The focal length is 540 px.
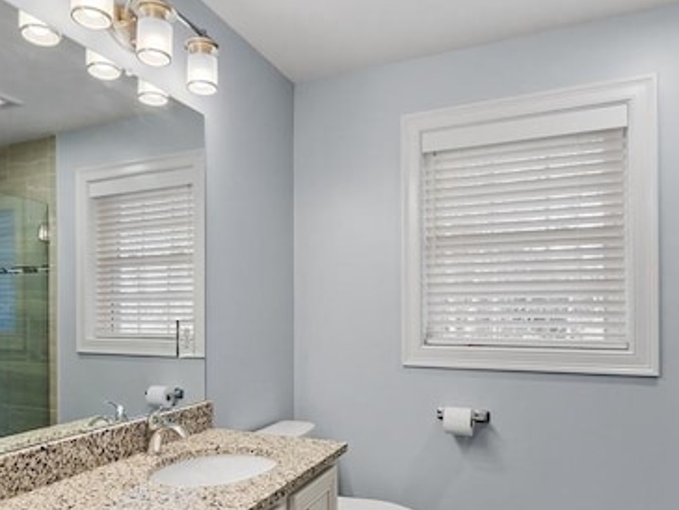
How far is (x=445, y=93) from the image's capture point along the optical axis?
8.63ft

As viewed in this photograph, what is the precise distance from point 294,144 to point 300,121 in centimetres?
12

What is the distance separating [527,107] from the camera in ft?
8.10

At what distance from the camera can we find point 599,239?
2.33m

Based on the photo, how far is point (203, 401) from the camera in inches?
79.9

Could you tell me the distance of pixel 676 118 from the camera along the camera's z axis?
2.25m

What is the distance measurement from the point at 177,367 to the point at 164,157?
0.76 metres

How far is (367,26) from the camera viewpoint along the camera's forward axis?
241 centimetres

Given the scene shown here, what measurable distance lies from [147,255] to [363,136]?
4.33ft

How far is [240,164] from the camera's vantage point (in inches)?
94.3

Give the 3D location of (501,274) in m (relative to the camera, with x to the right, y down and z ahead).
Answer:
(0.71, 0.09, 2.47)

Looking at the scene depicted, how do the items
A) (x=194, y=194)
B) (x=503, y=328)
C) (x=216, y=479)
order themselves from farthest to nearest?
1. (x=503, y=328)
2. (x=194, y=194)
3. (x=216, y=479)

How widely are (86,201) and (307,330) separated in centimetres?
140

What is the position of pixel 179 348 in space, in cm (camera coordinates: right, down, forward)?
(-59, 35, 194)

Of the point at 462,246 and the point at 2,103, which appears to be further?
the point at 462,246

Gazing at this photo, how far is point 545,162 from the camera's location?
244cm

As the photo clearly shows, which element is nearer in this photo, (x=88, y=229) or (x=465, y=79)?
(x=88, y=229)

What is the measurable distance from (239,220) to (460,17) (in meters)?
1.25

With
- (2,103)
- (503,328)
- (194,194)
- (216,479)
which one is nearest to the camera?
(2,103)

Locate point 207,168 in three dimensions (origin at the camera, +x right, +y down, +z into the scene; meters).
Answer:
(-0.53, -0.34, 2.15)

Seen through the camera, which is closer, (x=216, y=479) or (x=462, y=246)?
(x=216, y=479)

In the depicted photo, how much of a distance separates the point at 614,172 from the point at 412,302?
0.99 meters

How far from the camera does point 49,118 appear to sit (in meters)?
1.55
